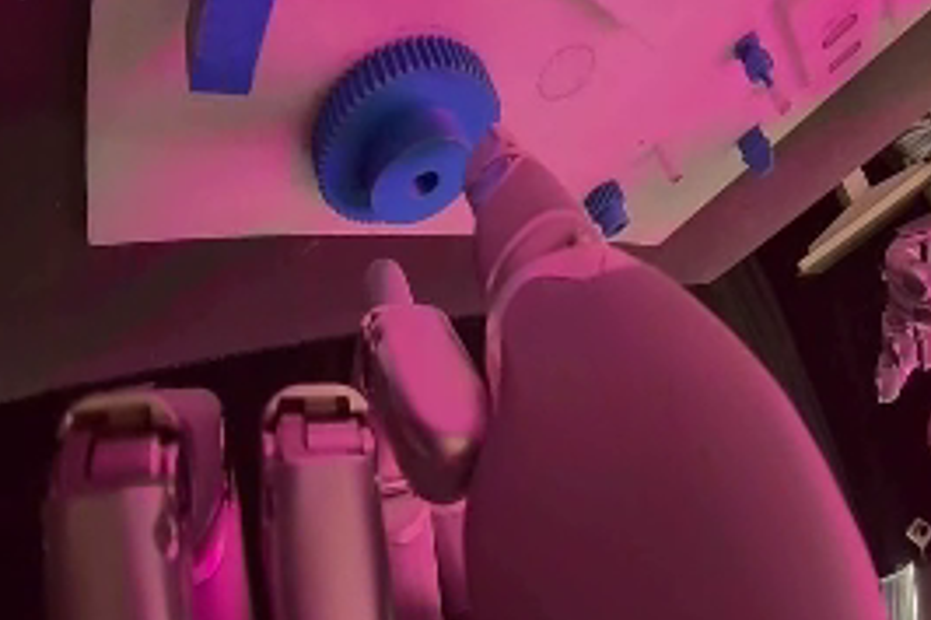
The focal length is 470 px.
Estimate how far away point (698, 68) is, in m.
0.191
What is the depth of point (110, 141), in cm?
8.9
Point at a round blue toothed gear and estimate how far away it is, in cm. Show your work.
Location: (407, 127)
Edges: (353, 218), (446, 41)
Size in the image = √((446 − 353)² + (218 − 41)²) = 200 px
Real size ≈ 5.1 cm
Depth = focal length × real size ÷ size in the image = 470 × 5.1 ÷ 200 = 12.0 cm
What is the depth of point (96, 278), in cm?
12.0
